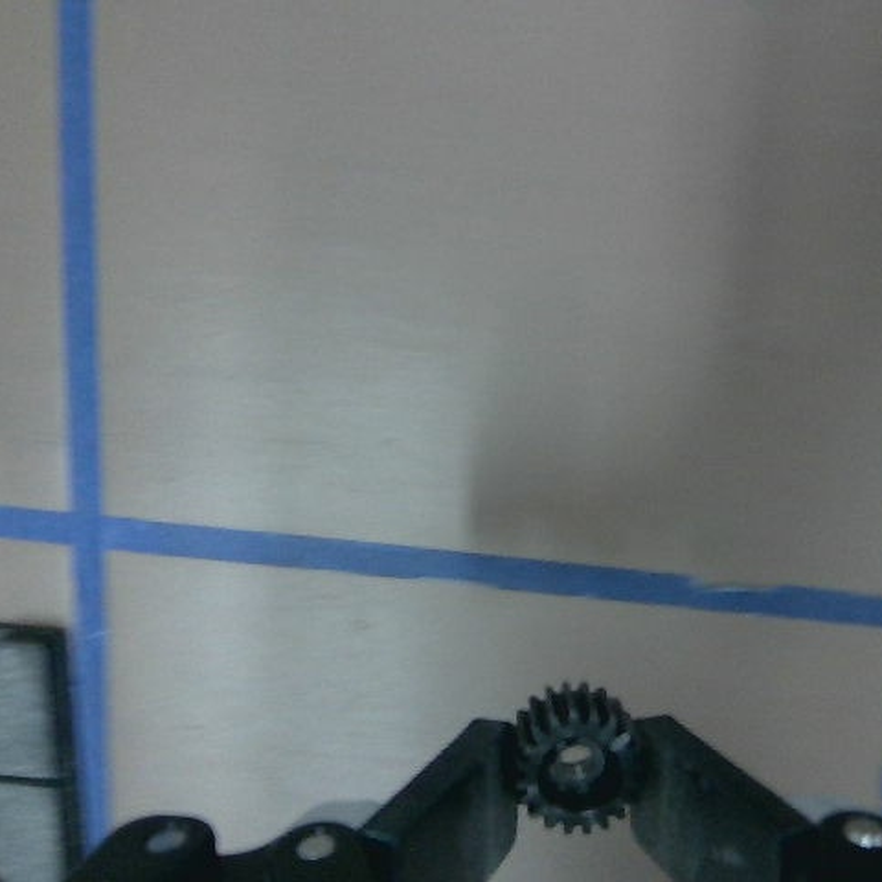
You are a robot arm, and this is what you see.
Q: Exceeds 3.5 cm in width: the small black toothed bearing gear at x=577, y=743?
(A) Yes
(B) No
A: (B) No
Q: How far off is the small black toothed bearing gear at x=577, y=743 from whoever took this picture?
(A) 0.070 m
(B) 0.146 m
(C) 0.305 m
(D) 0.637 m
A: (B) 0.146 m
